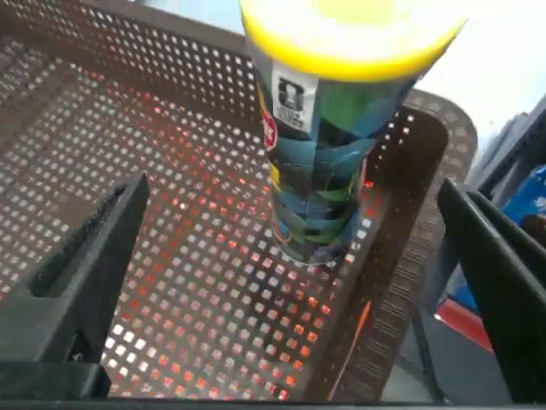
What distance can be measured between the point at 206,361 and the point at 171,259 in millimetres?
89

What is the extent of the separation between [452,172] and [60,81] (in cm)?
40.0

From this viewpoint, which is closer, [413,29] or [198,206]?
[413,29]

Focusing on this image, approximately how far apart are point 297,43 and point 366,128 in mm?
42

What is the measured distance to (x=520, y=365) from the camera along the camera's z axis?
0.290ft

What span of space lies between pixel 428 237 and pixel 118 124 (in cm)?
30.6

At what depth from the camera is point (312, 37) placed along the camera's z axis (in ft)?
0.34

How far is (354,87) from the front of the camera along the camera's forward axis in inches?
4.30

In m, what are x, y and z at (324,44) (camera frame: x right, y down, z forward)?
(0.014, -0.043, 0.102)

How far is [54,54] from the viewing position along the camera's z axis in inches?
16.26

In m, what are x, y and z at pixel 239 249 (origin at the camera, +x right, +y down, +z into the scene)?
(-0.028, 0.039, 0.317)

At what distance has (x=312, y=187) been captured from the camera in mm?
168

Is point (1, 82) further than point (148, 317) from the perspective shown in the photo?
Yes

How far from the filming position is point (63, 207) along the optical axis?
0.34 m

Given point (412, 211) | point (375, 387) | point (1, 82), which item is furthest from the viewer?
point (1, 82)

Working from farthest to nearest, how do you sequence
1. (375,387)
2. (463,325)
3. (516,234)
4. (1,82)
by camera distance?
(463,325) > (1,82) > (375,387) > (516,234)

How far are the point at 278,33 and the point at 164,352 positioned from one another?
25.8cm

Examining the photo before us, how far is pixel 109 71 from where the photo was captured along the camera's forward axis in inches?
15.44

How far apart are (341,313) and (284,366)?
0.06 meters

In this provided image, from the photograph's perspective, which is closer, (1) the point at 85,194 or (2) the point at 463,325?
(1) the point at 85,194

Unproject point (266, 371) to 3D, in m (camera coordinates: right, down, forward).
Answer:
(-0.005, 0.124, 0.274)

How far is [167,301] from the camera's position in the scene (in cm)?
30.1

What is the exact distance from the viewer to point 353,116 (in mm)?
122
